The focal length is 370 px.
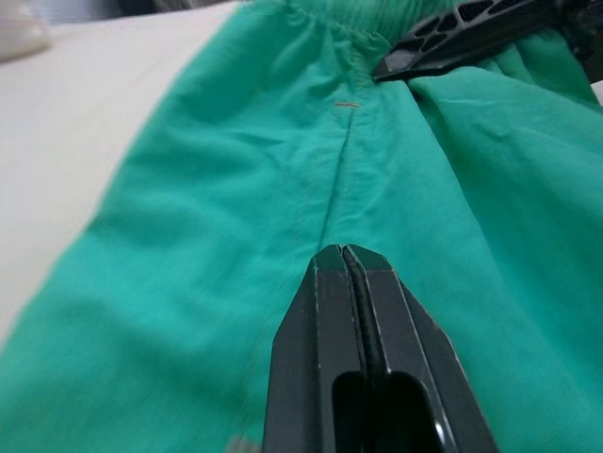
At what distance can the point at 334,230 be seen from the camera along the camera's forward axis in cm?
11.2

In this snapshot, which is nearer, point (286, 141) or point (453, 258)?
point (453, 258)

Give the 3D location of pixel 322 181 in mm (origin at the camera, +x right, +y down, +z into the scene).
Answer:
(7, -15, 126)

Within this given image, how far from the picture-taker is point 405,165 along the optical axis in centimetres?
12.1

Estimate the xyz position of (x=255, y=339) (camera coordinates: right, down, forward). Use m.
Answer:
(-0.011, 0.026, 0.086)

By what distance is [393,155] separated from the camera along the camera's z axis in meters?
0.127

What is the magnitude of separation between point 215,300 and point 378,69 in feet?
0.401

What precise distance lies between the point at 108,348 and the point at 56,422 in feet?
0.054

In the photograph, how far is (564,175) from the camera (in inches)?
3.99

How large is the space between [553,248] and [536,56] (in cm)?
9.7

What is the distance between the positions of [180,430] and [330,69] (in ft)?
0.484

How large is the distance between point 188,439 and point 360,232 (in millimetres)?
68

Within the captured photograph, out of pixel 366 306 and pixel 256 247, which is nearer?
pixel 366 306

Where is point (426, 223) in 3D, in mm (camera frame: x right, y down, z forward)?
(35, -1, 103)

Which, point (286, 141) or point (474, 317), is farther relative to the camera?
point (286, 141)

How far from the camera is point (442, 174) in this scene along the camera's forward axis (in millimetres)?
111

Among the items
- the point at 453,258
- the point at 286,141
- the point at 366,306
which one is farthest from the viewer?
the point at 286,141

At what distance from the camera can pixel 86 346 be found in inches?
3.29

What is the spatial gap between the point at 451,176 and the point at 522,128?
3.2 centimetres

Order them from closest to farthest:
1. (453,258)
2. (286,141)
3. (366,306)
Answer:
(366,306) < (453,258) < (286,141)

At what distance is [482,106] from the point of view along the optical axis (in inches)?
5.09

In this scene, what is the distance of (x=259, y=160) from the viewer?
132mm

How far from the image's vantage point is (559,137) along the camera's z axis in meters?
0.114
